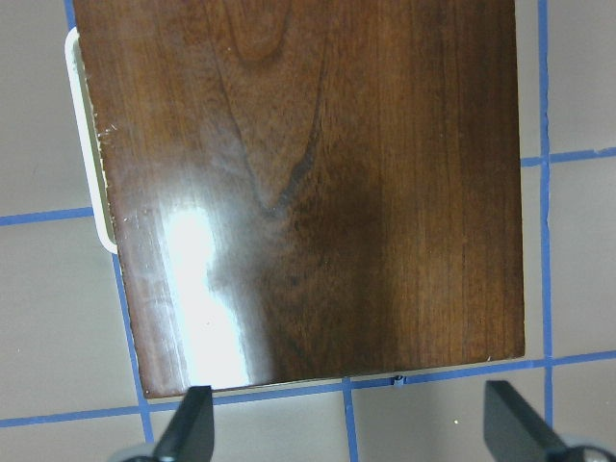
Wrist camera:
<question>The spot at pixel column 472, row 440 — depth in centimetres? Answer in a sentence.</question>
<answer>By my estimate, the spot at pixel column 472, row 440 is 54.2 cm from the camera.</answer>
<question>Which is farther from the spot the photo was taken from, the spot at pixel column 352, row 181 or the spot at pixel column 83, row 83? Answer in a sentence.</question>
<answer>Measured from the camera, the farther of the spot at pixel column 352, row 181 and the spot at pixel column 83, row 83 is the spot at pixel column 83, row 83.</answer>
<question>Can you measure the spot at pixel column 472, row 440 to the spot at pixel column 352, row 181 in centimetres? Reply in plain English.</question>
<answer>Straight-line distance, the spot at pixel column 472, row 440 to the spot at pixel column 352, row 181: 42.3 cm.</answer>
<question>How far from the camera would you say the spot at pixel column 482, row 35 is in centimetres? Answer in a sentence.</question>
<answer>In this image, the depth of the spot at pixel column 482, row 35 is roughly 26.7 cm.</answer>
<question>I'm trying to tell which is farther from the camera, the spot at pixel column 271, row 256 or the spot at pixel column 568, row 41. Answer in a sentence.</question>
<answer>From the camera's viewpoint, the farther of the spot at pixel column 271, row 256 and the spot at pixel column 568, row 41 is the spot at pixel column 568, row 41.</answer>
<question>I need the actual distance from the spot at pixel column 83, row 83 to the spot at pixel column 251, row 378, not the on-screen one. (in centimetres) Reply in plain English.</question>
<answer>Straight-line distance, the spot at pixel column 83, row 83 to the spot at pixel column 251, row 378: 24.3 cm.</answer>
